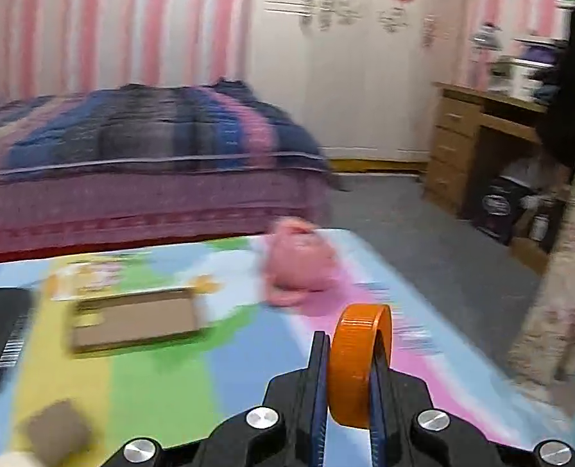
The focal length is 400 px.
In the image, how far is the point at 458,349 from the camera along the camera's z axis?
370 millimetres

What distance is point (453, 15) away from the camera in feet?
8.162

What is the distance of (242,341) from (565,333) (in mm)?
821

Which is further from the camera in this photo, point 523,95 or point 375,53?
point 375,53

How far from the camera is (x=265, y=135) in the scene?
1182mm

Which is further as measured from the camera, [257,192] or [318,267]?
[257,192]

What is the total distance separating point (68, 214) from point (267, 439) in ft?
3.801

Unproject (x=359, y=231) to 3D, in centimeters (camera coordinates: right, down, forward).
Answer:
(33.6, -1.2, 184.9)

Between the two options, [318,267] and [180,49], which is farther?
[180,49]

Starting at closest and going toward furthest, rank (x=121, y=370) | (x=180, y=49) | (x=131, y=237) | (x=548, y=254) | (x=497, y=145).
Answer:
(x=121, y=370) < (x=131, y=237) < (x=548, y=254) < (x=497, y=145) < (x=180, y=49)

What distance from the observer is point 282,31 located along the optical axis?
2288 mm

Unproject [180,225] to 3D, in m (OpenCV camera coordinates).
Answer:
(-0.319, -0.025, 1.146)

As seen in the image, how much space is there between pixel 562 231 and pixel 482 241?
116.8 centimetres

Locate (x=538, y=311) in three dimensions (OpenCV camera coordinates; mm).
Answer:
(611, 192, 822)

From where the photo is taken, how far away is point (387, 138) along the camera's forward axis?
2769mm

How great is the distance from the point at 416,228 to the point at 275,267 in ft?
5.376

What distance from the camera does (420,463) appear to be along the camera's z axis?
0.216 feet

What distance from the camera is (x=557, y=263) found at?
766 mm

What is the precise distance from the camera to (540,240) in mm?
1591

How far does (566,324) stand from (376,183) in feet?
6.231

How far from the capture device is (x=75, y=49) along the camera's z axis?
8.098 ft

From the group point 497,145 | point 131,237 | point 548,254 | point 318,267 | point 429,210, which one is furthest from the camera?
point 429,210

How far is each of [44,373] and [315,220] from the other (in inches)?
38.89
